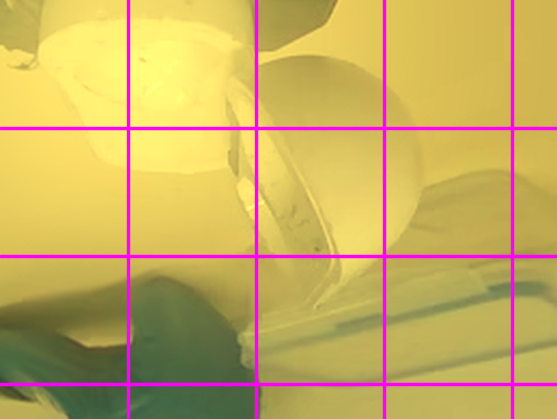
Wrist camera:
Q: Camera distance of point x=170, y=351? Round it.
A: 0.58 metres.
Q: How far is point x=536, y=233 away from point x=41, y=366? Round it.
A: 0.37 metres.
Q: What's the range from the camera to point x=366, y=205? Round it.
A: 0.07 metres.
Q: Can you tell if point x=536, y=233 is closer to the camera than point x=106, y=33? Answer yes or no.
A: No.
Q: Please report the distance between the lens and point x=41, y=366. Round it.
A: 0.62 metres.
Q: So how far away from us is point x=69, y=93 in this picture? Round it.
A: 0.08 metres.
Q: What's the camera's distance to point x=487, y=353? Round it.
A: 0.62 metres.
